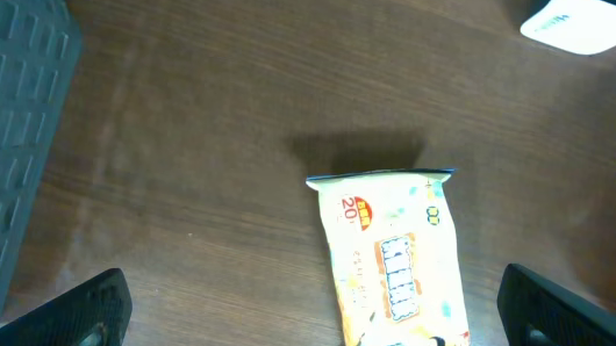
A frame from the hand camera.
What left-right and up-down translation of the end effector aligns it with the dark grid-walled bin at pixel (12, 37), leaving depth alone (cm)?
Go 19.5 centimeters to the left and 3.5 centimeters up.
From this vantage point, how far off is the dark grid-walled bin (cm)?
Around 23.9 centimeters.
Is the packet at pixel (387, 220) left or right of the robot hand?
Right, no doubt.
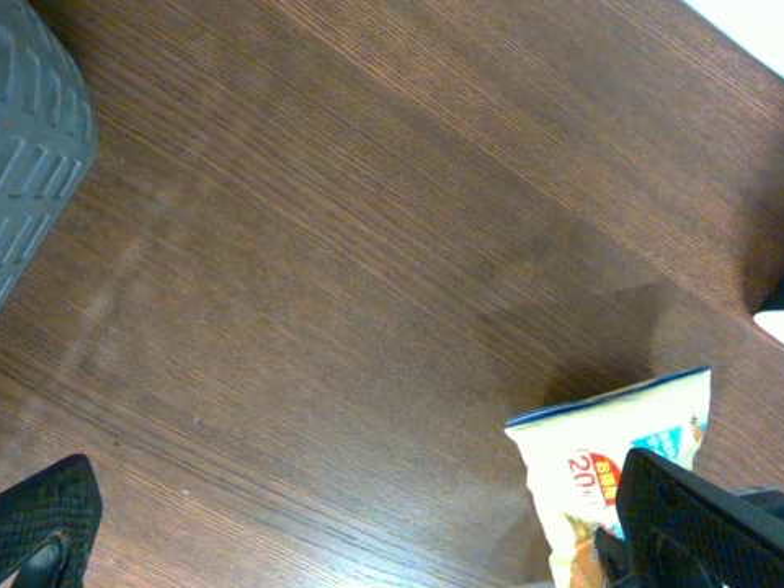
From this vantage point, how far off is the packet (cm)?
Around 31.4 centimeters.
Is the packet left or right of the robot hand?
Right, no doubt.
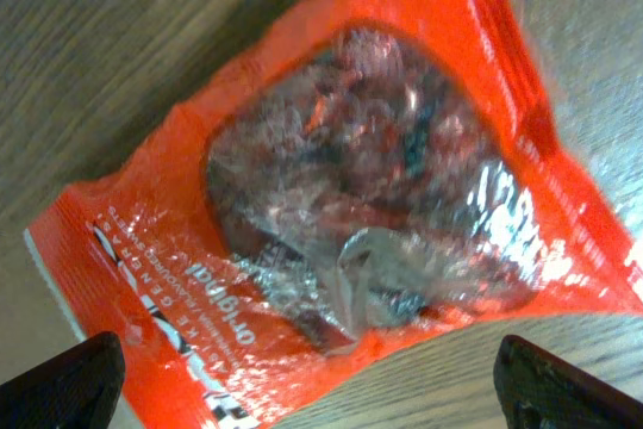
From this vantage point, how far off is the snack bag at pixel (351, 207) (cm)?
Around 10.3 centimeters.
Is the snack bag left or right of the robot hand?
Right, no doubt.
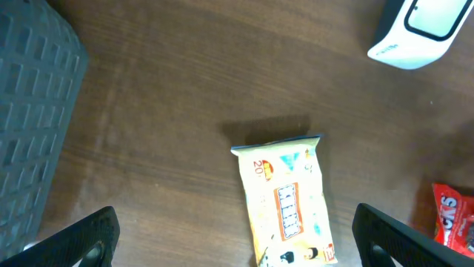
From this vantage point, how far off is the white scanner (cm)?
Around 33.0 centimeters.
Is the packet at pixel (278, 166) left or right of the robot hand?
Right, no doubt.
